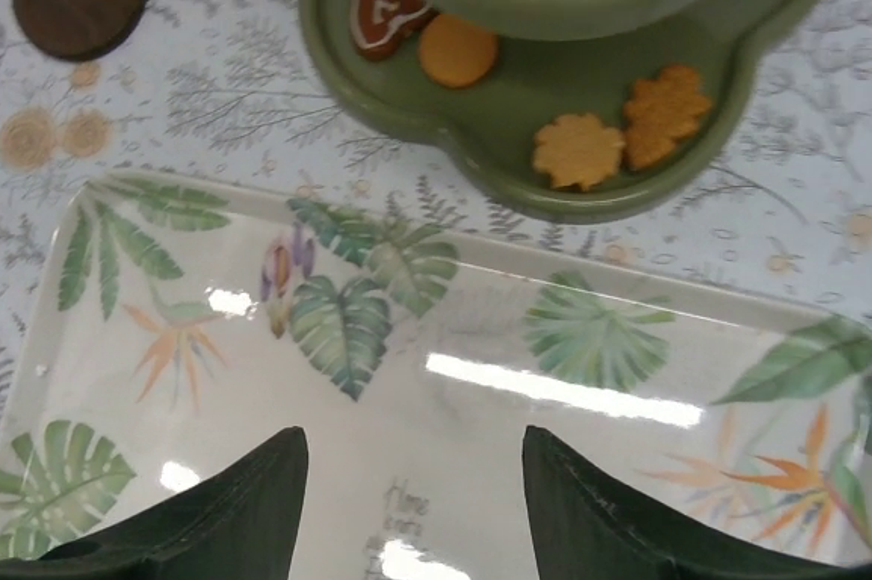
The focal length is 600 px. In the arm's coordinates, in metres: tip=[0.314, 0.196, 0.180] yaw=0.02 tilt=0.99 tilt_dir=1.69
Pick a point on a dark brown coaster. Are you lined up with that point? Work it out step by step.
Dark brown coaster: at (71, 26)
Spot straight below the gripper: (467, 435)
Error right in the image ≈ -0.238 m
Error up in the image ≈ 0.248 m
Image right, in the arm's axes = (cos(yaw), sin(yaw)) = (cos(0.02), sin(0.02)) = (1.000, 0.020)
Image up, in the arm's axes = (-sin(yaw), cos(yaw)) = (-0.020, 1.000)
Move = error right * image right + error up * image up = -0.238 * (1.000, 0.020) + 0.248 * (-0.020, 1.000) = (-0.243, 0.243) m
Goal = tip + move = (0.314, 0.196) + (-0.243, 0.243) = (0.071, 0.439) m
Length of the move = sqrt((-0.243)^2 + 0.243^2) = 0.344 m
Lined up (within 0.02 m)? 0.344 >= 0.02, so no
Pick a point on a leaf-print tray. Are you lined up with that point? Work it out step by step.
Leaf-print tray: at (212, 316)
Spot straight below the gripper: (467, 435)
Error right in the image ≈ -0.142 m
Error up in the image ≈ 0.066 m
Image right, in the arm's axes = (cos(yaw), sin(yaw)) = (cos(0.02), sin(0.02)) = (1.000, 0.020)
Image up, in the arm's axes = (-sin(yaw), cos(yaw)) = (-0.020, 1.000)
Move = error right * image right + error up * image up = -0.142 * (1.000, 0.020) + 0.066 * (-0.020, 1.000) = (-0.143, 0.063) m
Goal = tip + move = (0.314, 0.196) + (-0.143, 0.063) = (0.171, 0.259) m
Length of the move = sqrt((-0.143)^2 + 0.063^2) = 0.156 m
Lined up (within 0.02 m)? 0.156 >= 0.02, so no
